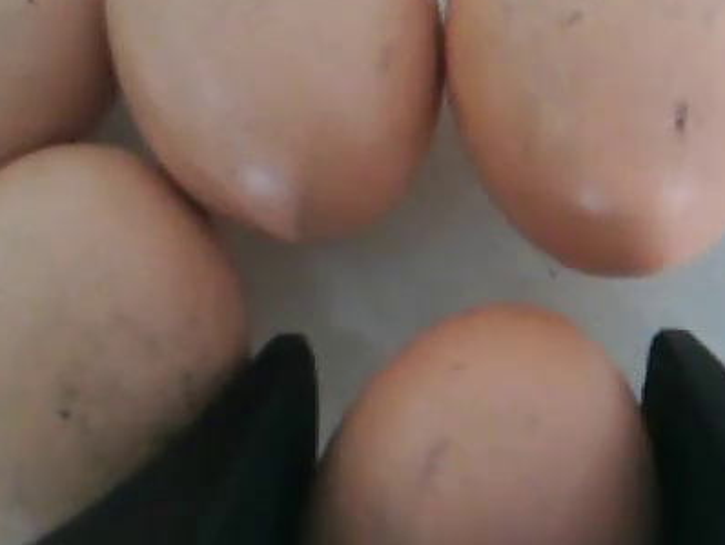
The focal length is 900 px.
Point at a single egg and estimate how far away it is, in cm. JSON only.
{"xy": [479, 524], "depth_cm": 8.8}
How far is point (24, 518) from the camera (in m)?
0.10
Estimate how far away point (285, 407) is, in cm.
9.7
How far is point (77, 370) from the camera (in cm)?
9.7
